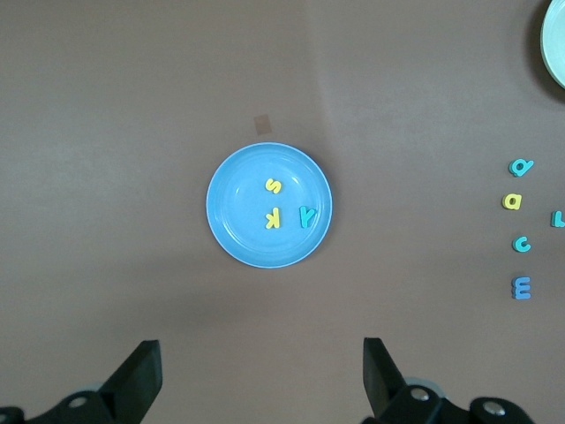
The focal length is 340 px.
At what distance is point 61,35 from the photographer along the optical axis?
1.789ft

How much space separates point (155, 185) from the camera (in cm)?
56.4

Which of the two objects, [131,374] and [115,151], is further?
[115,151]

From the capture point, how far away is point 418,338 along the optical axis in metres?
0.574

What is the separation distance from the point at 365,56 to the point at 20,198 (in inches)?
24.25

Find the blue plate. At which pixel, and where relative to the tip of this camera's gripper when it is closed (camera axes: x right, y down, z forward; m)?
(247, 238), offset (-0.051, -0.024, 0.398)

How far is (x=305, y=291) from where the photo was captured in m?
0.573

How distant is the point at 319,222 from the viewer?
550mm

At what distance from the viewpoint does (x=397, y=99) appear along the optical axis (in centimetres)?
53.8

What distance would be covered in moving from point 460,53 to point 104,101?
0.571 m

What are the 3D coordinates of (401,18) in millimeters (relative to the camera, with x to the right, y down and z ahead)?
(180, -305, 526)

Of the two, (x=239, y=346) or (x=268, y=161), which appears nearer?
(x=268, y=161)

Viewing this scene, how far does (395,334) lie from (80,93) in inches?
25.84

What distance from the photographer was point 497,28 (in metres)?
0.523

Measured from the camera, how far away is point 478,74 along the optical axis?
53.0cm

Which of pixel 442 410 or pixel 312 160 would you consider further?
pixel 312 160

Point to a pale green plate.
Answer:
(556, 44)

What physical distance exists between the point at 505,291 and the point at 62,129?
78.0 centimetres

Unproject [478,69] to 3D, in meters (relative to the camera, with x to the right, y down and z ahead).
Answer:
(0.301, -0.229, 0.529)
